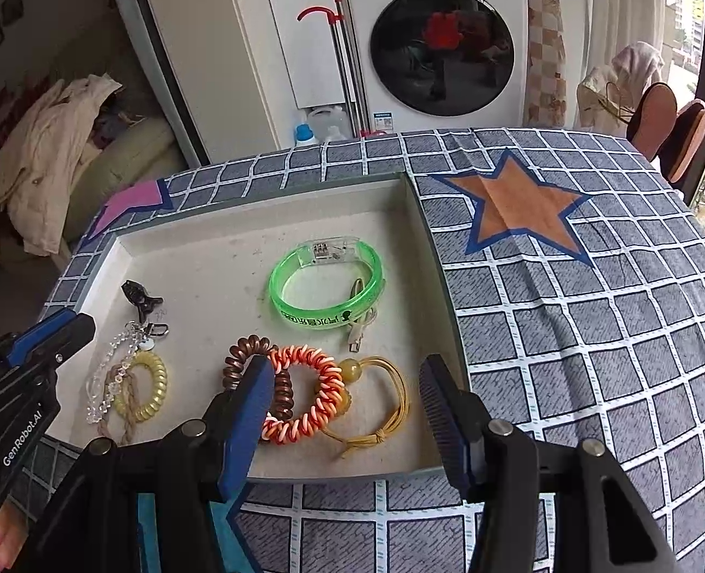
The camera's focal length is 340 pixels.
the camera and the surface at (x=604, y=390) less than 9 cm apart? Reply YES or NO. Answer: NO
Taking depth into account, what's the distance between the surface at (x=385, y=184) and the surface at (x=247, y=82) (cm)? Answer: about 80.1 cm
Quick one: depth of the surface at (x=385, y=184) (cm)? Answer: about 25.8 cm
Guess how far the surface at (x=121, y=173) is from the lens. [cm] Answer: about 70.9 cm
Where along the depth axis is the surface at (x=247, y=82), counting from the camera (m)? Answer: about 0.795 m
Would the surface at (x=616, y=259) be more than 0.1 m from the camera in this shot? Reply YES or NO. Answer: YES
